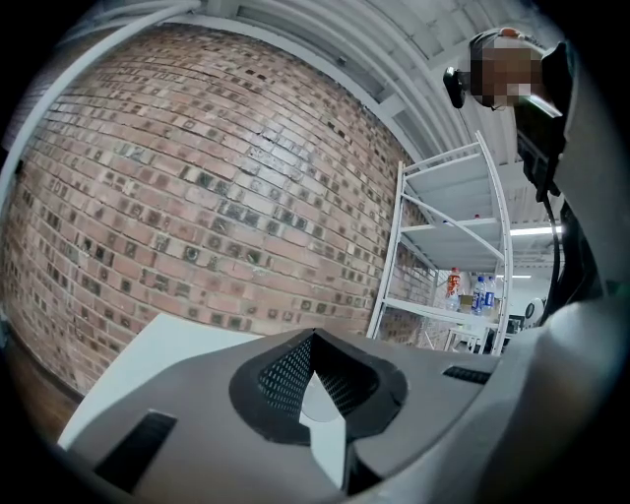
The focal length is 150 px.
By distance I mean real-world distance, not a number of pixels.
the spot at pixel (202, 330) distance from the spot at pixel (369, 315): 803 mm
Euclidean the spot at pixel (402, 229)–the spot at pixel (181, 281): 1079 mm
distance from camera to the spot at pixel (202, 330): 385 mm
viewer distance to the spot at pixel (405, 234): 848 mm
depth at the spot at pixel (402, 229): 824 mm
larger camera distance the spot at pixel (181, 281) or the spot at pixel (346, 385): The spot at pixel (181, 281)
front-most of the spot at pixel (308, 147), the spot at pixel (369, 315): The spot at pixel (308, 147)
